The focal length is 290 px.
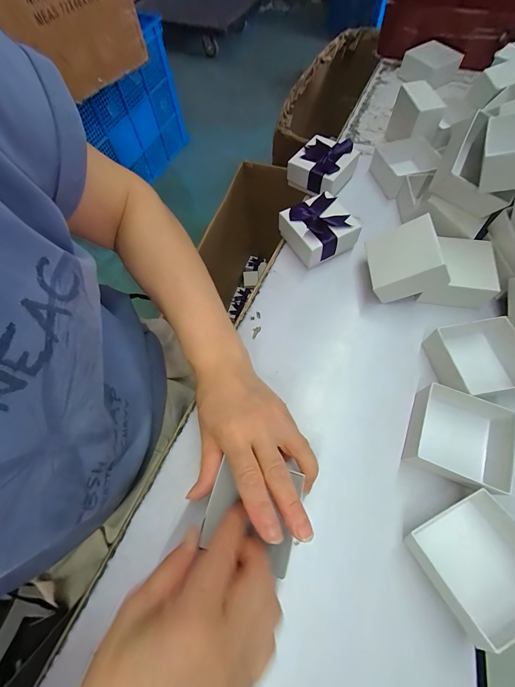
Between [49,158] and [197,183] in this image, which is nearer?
[49,158]

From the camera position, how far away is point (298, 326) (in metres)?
0.326

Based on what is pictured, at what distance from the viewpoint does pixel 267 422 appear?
0.227 meters

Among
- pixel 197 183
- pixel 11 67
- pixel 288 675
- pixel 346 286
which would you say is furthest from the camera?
pixel 197 183

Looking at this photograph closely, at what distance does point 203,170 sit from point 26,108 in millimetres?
2073

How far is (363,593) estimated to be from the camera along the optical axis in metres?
0.221

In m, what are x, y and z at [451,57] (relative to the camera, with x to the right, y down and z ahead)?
(0.289, -0.427, 0.436)

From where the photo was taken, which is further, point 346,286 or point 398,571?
point 346,286

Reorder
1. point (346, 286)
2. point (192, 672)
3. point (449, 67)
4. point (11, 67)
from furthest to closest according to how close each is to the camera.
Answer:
point (449, 67), point (346, 286), point (11, 67), point (192, 672)

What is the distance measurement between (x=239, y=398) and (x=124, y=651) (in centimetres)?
14.8

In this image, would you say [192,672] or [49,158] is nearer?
[192,672]

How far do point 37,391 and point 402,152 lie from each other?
507mm

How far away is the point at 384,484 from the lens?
253 mm

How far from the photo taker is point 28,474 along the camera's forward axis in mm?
169

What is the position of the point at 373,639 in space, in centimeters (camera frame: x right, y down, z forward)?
(8.4, 21.2, 21.0)

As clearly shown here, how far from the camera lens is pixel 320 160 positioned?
0.379 meters

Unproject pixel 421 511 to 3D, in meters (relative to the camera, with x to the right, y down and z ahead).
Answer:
(0.136, 0.140, 0.243)

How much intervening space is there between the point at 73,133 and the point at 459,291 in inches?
14.14

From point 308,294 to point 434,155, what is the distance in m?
0.261

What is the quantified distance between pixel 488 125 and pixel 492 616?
1.375 feet

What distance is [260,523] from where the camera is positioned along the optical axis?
0.177 m

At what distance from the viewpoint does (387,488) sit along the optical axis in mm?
251

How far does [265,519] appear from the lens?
17.8 centimetres
